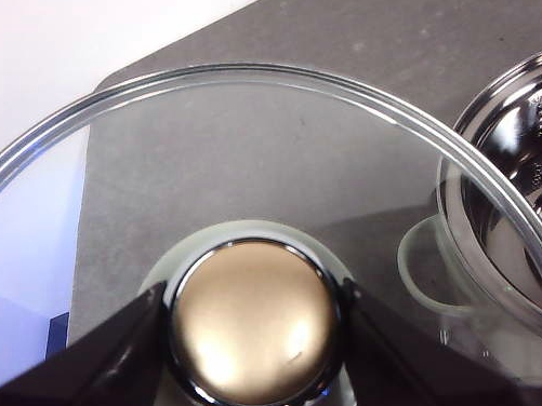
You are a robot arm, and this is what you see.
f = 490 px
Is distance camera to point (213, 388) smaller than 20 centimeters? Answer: Yes.
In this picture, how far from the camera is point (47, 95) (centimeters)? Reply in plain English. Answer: Along the camera's viewing axis, point (47, 95) is 85 centimeters out.
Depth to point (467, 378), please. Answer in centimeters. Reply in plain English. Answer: The distance from the camera to point (467, 378) is 8 centimeters.
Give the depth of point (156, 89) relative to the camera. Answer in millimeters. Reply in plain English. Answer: The estimated depth of point (156, 89) from the camera is 177 millimeters.
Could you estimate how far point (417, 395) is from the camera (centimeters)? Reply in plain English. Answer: Point (417, 395) has a depth from the camera of 8 centimeters.
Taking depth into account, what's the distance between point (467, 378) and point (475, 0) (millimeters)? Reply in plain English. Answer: As the crow flies, point (467, 378) to point (475, 0) is 630 millimeters.
